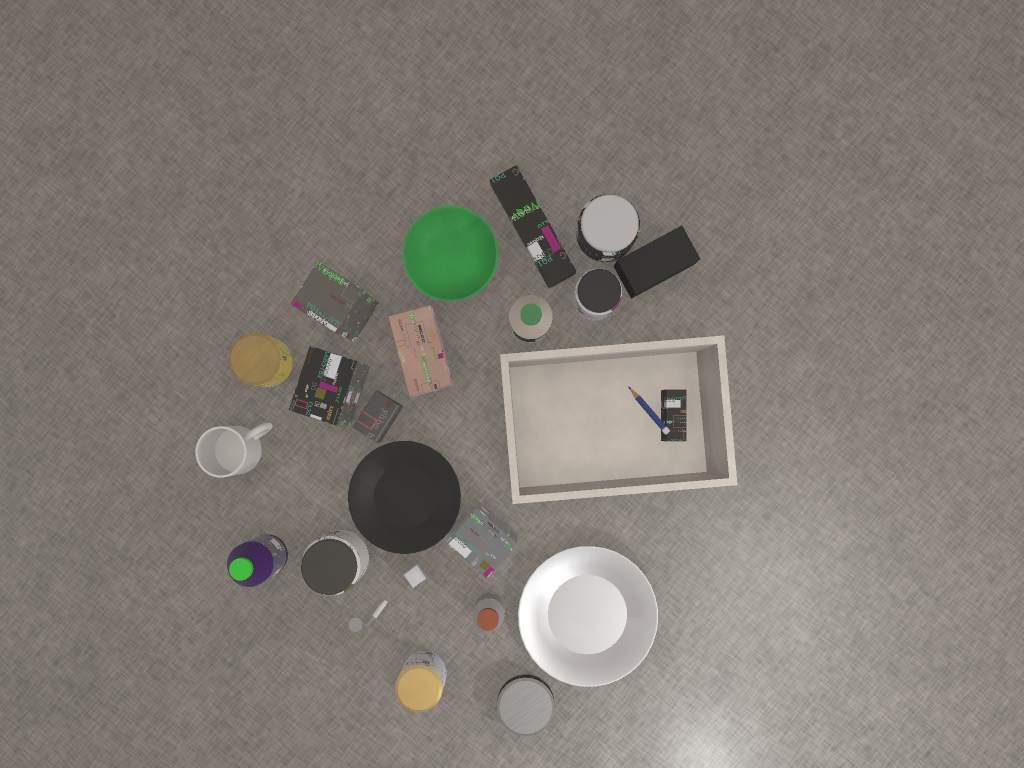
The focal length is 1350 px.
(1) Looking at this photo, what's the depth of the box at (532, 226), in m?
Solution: 1.99
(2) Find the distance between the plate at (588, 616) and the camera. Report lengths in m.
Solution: 2.01
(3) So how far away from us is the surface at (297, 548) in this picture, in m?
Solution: 2.02
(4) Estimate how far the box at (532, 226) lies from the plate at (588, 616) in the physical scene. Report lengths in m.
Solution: 0.58
